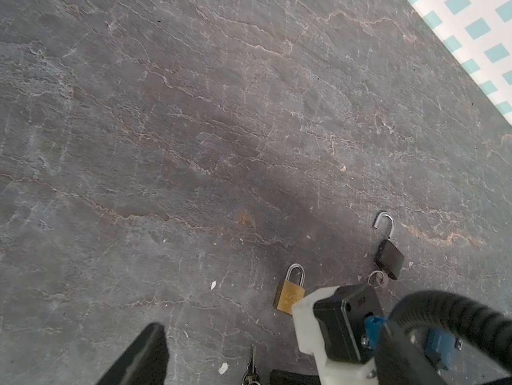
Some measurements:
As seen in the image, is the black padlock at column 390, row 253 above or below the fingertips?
above
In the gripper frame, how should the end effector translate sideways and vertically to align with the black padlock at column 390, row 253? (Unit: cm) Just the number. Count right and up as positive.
[+14.2, -16.9]
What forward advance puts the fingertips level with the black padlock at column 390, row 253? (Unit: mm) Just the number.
221
